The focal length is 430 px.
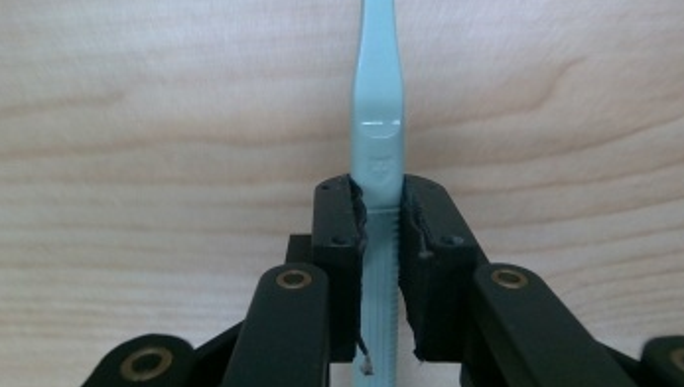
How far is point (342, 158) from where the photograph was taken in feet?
0.427

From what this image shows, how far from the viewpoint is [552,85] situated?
12.2 centimetres

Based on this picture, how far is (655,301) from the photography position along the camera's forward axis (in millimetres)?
131

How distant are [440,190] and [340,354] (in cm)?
4.0

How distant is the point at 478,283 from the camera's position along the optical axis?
0.071 m

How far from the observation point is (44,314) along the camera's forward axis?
0.483ft

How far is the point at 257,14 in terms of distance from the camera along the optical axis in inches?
4.88

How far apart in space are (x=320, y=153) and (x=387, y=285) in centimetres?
5.0

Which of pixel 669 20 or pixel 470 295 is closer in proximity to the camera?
pixel 470 295

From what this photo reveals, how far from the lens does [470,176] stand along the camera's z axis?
0.128m

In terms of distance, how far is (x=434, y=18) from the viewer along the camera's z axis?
0.121 metres

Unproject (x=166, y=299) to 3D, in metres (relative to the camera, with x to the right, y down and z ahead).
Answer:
(-0.058, 0.035, 0.143)

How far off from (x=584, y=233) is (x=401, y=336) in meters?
0.065

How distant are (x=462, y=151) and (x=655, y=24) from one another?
6.2 centimetres

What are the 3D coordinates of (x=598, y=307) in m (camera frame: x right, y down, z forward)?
(0.080, 0.035, 0.133)

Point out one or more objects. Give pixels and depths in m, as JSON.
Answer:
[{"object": "pale utensil handle", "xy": [377, 101], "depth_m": 0.089}]

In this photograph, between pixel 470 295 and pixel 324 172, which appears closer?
pixel 470 295

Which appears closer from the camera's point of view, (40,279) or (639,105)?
(639,105)
